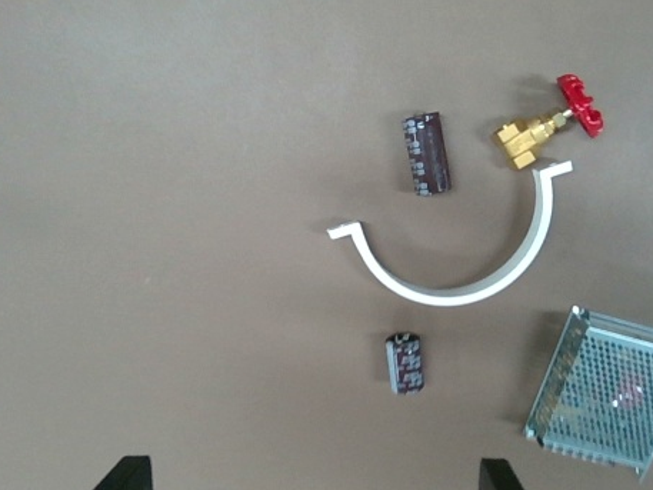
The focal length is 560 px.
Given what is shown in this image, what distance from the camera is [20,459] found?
0.539 meters

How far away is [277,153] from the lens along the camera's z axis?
1.520 feet

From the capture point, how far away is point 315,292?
0.485m

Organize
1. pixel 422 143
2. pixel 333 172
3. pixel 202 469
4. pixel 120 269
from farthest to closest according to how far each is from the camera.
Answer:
pixel 202 469
pixel 120 269
pixel 333 172
pixel 422 143

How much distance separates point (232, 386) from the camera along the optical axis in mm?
508

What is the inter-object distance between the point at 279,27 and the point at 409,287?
23.2cm

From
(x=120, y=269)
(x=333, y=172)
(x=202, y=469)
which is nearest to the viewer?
(x=333, y=172)

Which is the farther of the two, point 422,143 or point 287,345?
point 287,345

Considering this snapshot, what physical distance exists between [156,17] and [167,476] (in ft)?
1.353

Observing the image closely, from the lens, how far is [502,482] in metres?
0.129

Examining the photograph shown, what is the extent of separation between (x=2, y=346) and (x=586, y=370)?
0.519 meters

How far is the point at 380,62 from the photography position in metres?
0.444

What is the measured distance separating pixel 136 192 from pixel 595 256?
39.3 cm

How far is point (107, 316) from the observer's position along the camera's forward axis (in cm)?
50.2

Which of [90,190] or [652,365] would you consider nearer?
[652,365]

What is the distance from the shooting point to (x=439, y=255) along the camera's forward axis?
47.1 centimetres

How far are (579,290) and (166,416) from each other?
0.393 metres

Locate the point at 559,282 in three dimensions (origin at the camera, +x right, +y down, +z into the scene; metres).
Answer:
(0.201, 0.032, 0.468)

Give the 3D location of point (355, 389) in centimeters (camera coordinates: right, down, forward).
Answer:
(2.6, 13.3, 50.1)

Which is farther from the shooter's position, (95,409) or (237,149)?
(95,409)

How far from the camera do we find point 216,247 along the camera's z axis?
19.02 inches

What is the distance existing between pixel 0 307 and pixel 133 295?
0.409 feet

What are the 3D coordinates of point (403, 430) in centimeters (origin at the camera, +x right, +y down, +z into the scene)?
(7.2, 17.4, 50.6)
